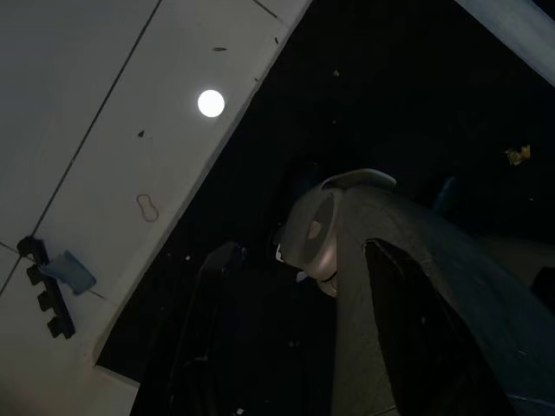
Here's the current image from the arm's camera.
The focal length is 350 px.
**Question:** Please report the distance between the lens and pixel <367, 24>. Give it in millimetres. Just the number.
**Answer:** 568

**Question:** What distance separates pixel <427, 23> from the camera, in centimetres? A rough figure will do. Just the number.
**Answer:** 58

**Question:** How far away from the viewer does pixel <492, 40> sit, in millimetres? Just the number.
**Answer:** 594

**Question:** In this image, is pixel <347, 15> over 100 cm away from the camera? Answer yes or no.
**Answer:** no

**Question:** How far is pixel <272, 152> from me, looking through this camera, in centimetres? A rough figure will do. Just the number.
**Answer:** 60

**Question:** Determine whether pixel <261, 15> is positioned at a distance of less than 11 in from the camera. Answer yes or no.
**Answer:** no

